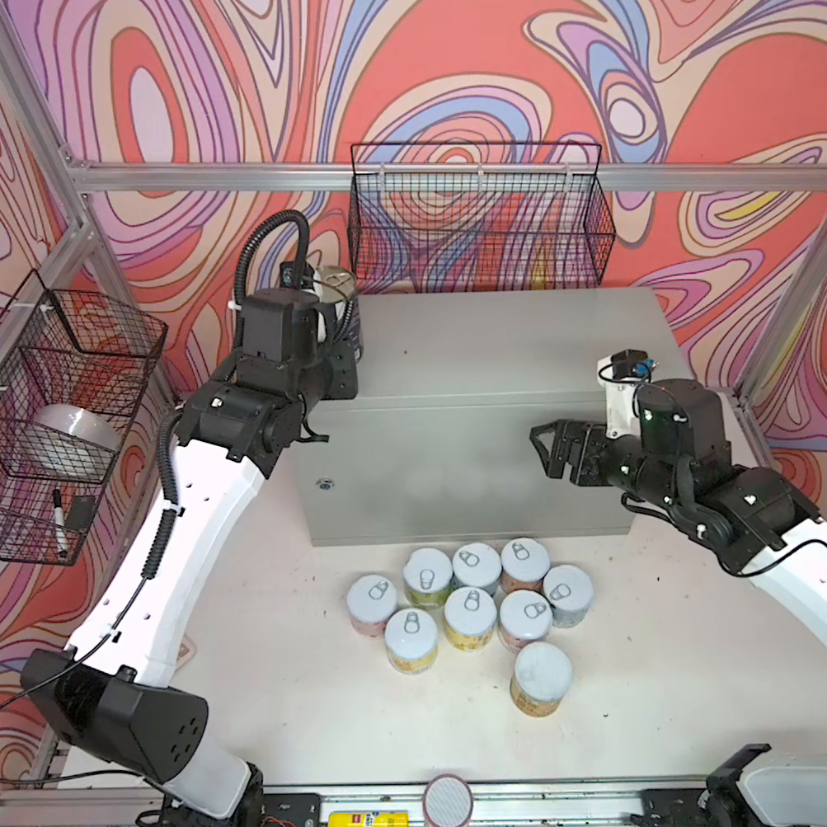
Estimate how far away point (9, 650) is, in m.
0.801
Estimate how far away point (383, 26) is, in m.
0.801
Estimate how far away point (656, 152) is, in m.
0.928
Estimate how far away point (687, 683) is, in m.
0.875
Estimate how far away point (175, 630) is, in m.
0.447
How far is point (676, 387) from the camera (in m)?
0.549
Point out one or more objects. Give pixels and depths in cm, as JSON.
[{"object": "yellow can pull tab", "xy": [411, 637], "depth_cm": 85.4}, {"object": "teal can pull tab", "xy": [476, 563], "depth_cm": 92.5}, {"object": "orange pink can pull tab", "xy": [521, 559], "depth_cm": 93.0}, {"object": "green can pull tab", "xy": [427, 573], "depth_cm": 91.2}, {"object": "teal can", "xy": [570, 589], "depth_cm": 90.0}, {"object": "pink can", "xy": [369, 599], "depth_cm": 89.1}]
